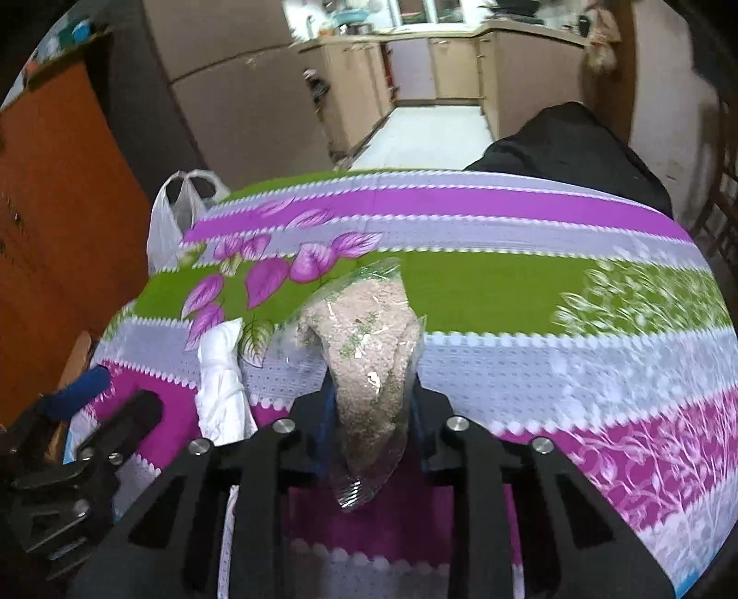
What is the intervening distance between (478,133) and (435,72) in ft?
3.357

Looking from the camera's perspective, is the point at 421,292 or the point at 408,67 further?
the point at 408,67

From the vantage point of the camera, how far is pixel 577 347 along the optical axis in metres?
0.122

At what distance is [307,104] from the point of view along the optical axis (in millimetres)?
853

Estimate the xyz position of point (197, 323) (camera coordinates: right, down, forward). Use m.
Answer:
(-0.134, 0.013, 0.189)

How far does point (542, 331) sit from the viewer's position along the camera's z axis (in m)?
0.133

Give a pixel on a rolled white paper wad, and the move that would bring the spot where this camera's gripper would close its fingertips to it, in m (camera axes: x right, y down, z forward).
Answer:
(221, 382), offset (-0.082, 0.005, 0.004)

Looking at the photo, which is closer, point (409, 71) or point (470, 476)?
point (470, 476)

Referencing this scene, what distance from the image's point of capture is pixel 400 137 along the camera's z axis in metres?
1.703

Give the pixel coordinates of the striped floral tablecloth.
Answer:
(530,295)

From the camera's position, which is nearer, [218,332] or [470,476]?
[470,476]

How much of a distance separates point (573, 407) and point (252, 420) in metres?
0.162

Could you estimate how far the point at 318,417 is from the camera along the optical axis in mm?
85

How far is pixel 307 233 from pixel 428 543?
8.85 inches

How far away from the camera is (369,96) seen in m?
1.554

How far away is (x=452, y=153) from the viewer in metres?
1.424

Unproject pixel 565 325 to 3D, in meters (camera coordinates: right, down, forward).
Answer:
(0.109, 0.010, 0.131)

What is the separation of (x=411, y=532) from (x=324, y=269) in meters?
0.166

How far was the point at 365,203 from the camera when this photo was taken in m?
0.235
